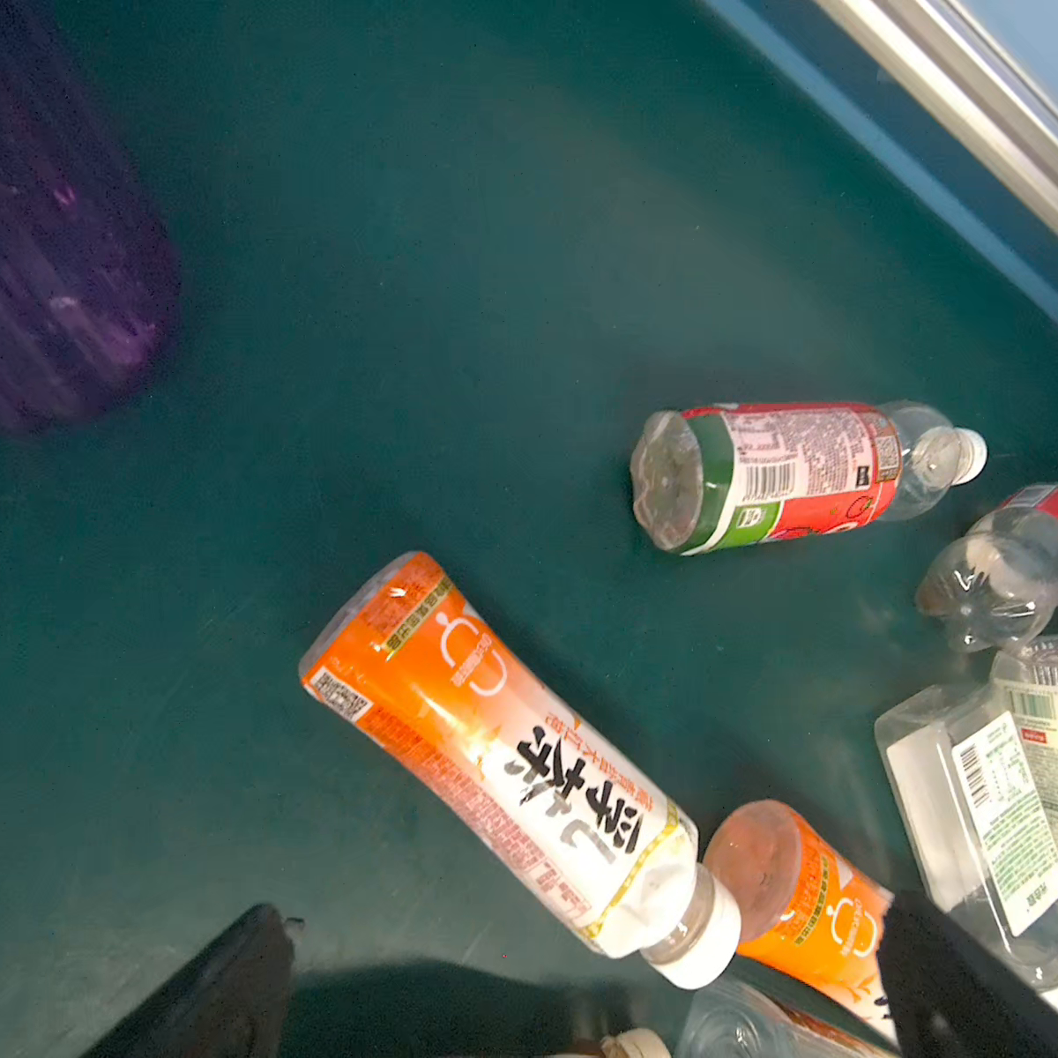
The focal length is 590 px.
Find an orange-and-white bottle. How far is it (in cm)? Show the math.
Location: (505, 760)
Opposite edges: (347, 602), (717, 972)
Size in the image = sqrt((717 - 347)**2 + (972 - 602)**2) = 523 px
True size ~ 18.2 cm
Depth = focal length * true size / size in the image = 590 * 18.2 / 523 = 20.5 cm
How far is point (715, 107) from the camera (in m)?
0.346
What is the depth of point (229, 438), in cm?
22.4
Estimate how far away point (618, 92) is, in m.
0.320
